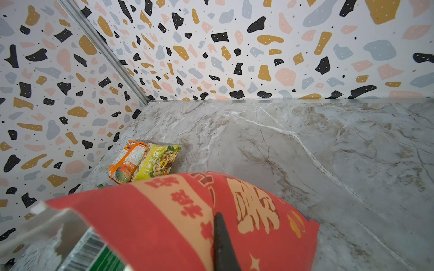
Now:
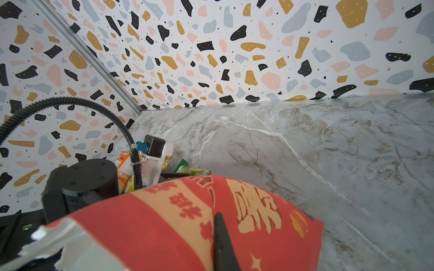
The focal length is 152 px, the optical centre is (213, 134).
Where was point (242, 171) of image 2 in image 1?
[253, 167]
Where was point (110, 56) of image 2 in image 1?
[120, 43]
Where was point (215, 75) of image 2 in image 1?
[227, 68]
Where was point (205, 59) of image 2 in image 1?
[218, 51]
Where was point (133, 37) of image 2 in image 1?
[146, 24]
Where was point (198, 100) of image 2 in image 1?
[207, 93]
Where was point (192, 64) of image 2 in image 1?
[205, 56]
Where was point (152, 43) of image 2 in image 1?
[164, 31]
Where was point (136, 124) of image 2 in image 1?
[143, 114]
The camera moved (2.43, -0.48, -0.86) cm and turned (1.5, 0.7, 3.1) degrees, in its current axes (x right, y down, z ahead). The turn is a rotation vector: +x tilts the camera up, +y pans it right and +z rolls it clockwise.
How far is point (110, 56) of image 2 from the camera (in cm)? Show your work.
Same point in image 1: (120, 43)
Lens distortion: small, but non-square pixels can throw off triangulation
Depth by eye ≈ 62.7 cm
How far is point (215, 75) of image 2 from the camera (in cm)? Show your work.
Same point in image 1: (227, 68)
Lens distortion: small, but non-square pixels can throw off triangulation
Depth by eye ≈ 52.8 cm
